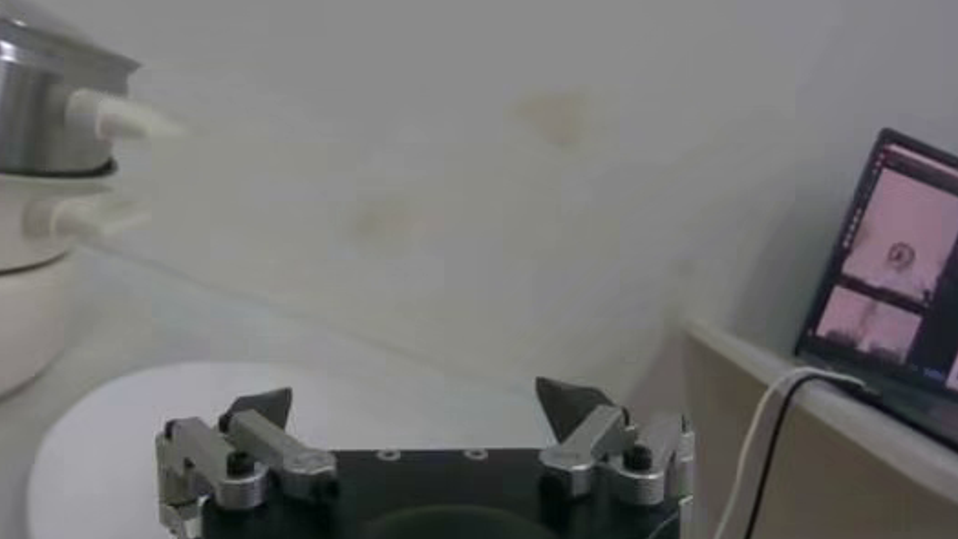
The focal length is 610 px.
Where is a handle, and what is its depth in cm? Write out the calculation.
Location: (112, 117)
Edges: (65, 106), (179, 134)
Apparent size = sqrt((179 - 65)^2 + (134 - 106)^2) = 117 px
Real size ≈ 6.4 cm
Depth = focal length * real size / apparent size = 610 * 6.4 / 117 = 33.4 cm
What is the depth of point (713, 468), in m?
0.617
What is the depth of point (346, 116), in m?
0.667
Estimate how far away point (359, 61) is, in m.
0.658
